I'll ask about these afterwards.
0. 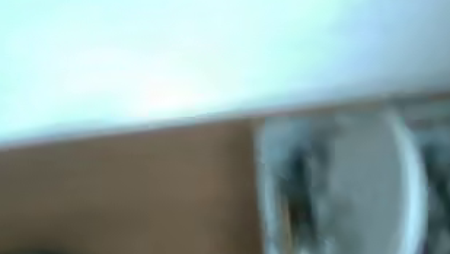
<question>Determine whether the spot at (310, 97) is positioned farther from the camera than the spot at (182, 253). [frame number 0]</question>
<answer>Yes.</answer>
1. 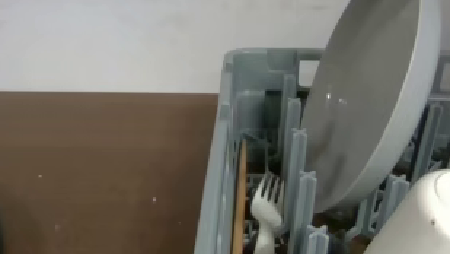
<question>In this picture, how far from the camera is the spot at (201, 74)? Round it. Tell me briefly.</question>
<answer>The camera is separated from the spot at (201, 74) by 61 cm.</answer>
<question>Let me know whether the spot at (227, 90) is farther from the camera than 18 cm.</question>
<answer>Yes.</answer>
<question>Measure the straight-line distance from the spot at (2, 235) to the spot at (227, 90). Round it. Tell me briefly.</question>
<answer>Measured in 3D, the distance from the spot at (2, 235) to the spot at (227, 90) is 22 cm.</answer>
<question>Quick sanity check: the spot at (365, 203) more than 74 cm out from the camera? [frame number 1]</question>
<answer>No.</answer>
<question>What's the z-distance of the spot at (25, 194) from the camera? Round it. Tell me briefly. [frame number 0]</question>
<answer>Measured from the camera, the spot at (25, 194) is 64 cm away.</answer>
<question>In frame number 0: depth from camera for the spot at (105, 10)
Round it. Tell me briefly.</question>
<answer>The spot at (105, 10) lies at roughly 55 cm from the camera.</answer>
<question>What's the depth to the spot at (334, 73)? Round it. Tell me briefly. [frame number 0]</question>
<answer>Looking through the camera, the spot at (334, 73) is about 64 cm away.</answer>
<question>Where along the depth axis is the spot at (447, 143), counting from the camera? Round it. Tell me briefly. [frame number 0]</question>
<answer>The camera sees the spot at (447, 143) at a depth of 58 cm.</answer>
